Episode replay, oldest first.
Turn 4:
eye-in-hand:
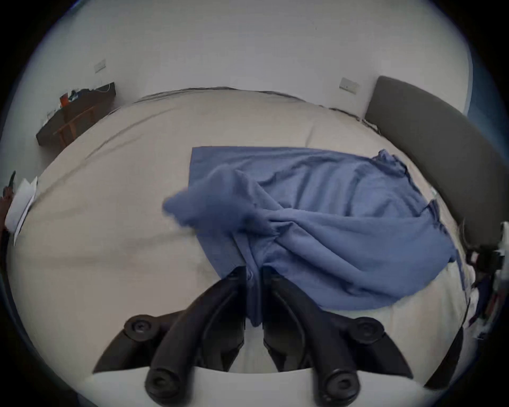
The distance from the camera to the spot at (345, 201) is 19 centimetres.
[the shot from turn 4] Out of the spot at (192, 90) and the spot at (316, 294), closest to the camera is the spot at (316, 294).
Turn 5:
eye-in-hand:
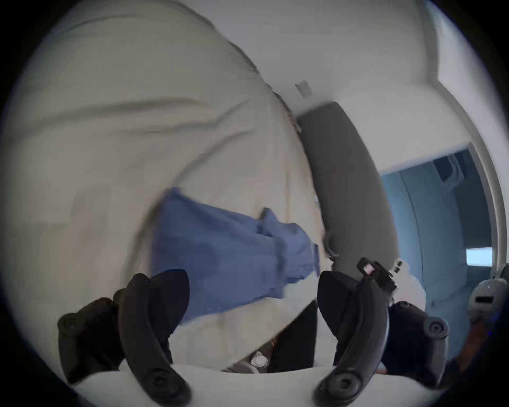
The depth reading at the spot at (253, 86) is 62 centimetres.
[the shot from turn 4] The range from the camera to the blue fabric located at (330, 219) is 15 centimetres.
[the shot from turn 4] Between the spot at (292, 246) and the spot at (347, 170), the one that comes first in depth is the spot at (292, 246).
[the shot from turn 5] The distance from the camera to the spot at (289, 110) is 125 centimetres.
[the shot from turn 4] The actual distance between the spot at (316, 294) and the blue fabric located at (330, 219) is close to 8 centimetres.
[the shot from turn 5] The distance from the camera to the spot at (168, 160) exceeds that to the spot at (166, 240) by 3 centimetres.
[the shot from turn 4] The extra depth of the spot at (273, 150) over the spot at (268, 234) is 12 centimetres.
